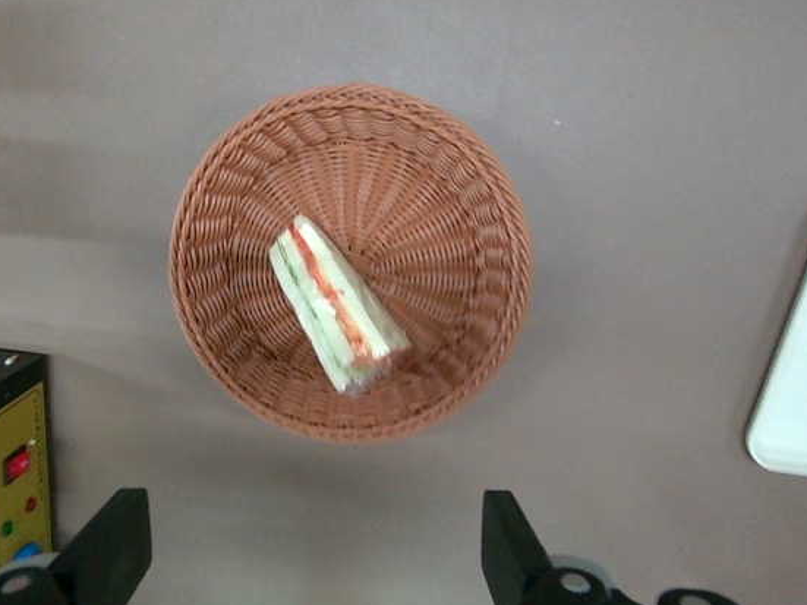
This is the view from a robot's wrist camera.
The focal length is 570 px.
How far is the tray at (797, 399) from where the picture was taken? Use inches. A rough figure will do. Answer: 21
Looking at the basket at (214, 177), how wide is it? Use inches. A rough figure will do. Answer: 11
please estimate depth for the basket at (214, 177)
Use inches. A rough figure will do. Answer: 18
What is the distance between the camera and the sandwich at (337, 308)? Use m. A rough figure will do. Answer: 0.42
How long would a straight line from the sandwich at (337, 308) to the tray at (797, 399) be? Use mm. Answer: 445
